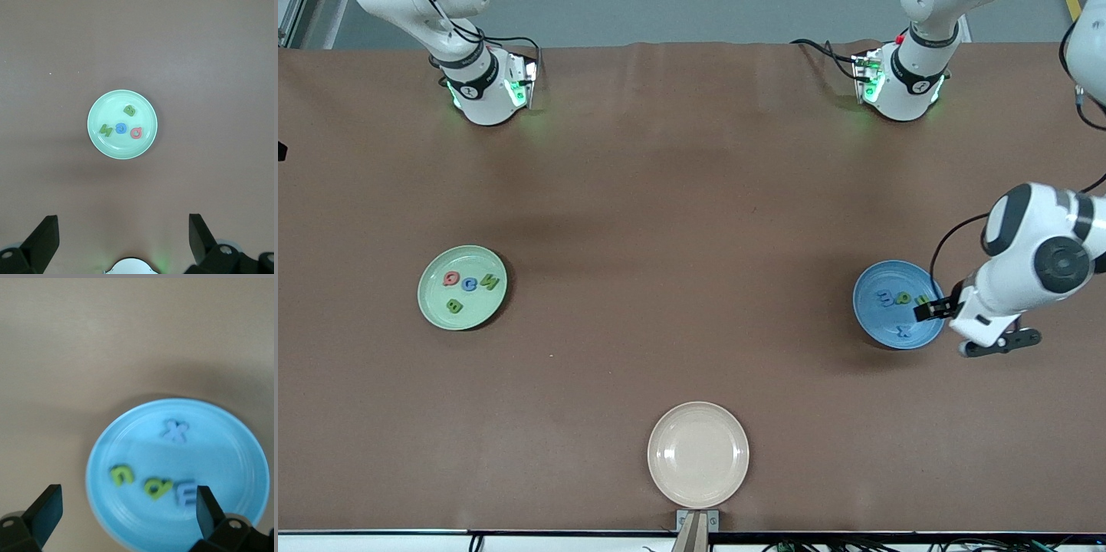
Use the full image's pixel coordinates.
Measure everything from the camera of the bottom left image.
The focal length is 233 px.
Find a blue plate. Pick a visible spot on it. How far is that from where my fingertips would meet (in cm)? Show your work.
Where the fingertips would meet: pixel (129, 498), depth ≈ 16.4 cm
Blue plate: pixel (220, 455), depth ≈ 26.6 cm
Ahead = object depth - fingertip depth = 26.6 - 16.4 = 10.2 cm
Right of the fingertips ≈ 9.9 cm
Down from the fingertips ≈ -1.0 cm
Straight-line distance = √(ahead² + right² + down²) = √(10.2² + 9.9² + (-1.0)²) = 14.2 cm
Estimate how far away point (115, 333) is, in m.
0.25
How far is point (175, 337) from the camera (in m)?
0.25
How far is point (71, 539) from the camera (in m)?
0.32
